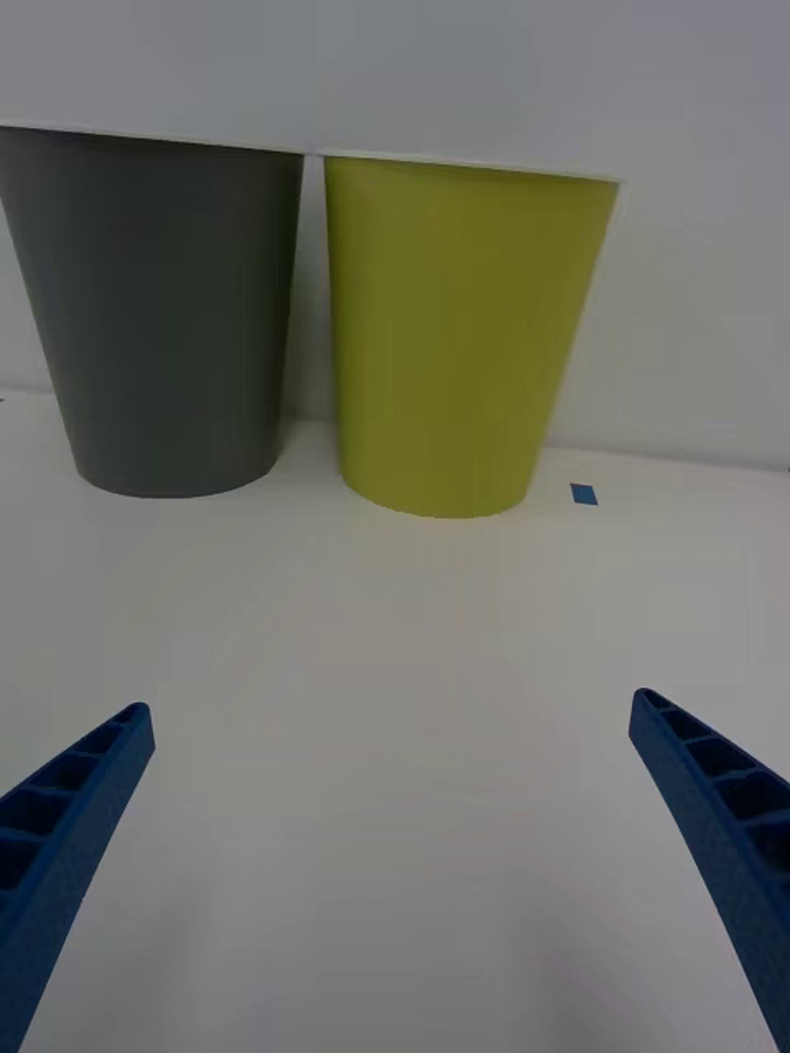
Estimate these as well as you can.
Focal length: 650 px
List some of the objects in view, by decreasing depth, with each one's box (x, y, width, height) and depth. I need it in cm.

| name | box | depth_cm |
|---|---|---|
| yellow-green bin | [324, 156, 293, 361] | 38.5 |
| dark gray bin | [0, 127, 303, 370] | 37.9 |

